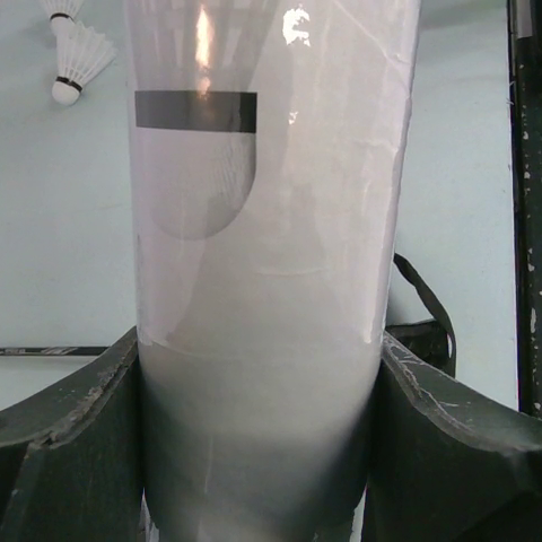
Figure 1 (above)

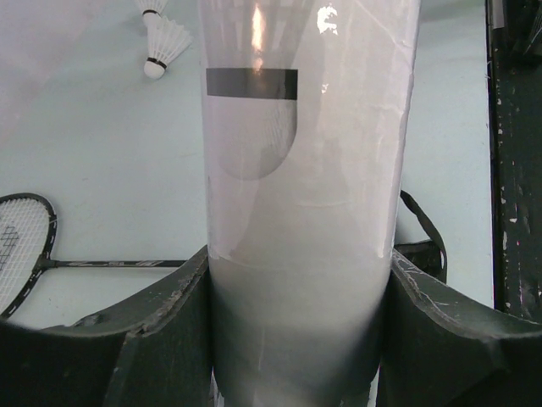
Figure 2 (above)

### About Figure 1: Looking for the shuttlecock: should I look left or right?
Left.

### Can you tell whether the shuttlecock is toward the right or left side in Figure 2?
Left.

